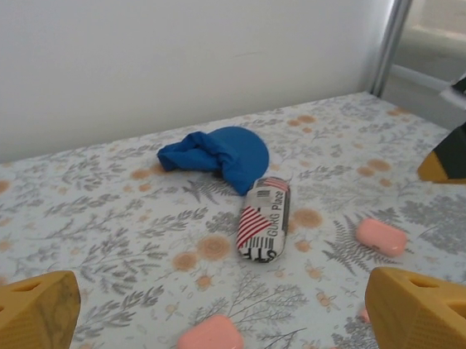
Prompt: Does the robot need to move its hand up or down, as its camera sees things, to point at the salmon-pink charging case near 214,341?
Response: Direction: down.

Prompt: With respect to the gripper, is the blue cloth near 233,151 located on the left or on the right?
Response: It's right for the blue cloth.

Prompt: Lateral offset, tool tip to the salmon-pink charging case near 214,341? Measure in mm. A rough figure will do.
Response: 4 millimetres left, approximately.

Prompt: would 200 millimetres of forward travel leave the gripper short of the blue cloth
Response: Yes

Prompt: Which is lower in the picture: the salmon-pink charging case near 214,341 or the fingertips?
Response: In the picture, the salmon-pink charging case near 214,341 appears lower than the fingertips.

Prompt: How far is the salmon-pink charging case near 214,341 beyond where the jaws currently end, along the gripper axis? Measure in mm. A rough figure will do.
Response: Roughly 132 millimetres ahead of the tips.

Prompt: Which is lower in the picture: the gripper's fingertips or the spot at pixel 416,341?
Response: The spot at pixel 416,341 is lower in the picture.

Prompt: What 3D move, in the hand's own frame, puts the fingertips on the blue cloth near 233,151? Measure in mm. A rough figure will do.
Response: Shift 21 millimetres right, 134 millimetres down and 413 millimetres forward.

